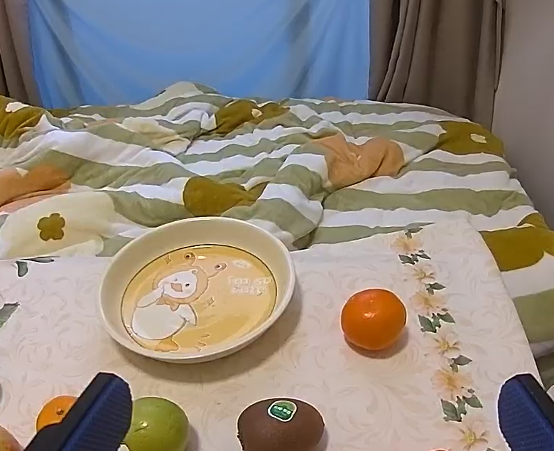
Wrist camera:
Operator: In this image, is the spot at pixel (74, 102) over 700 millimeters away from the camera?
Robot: Yes.
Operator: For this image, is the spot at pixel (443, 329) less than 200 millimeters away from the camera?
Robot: No.
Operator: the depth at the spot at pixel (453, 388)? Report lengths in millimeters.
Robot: 338
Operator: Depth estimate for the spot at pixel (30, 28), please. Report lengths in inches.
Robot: 52.4
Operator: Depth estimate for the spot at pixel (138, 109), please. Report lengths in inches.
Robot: 52.5
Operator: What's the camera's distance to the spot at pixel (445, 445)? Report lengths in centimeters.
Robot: 29.5
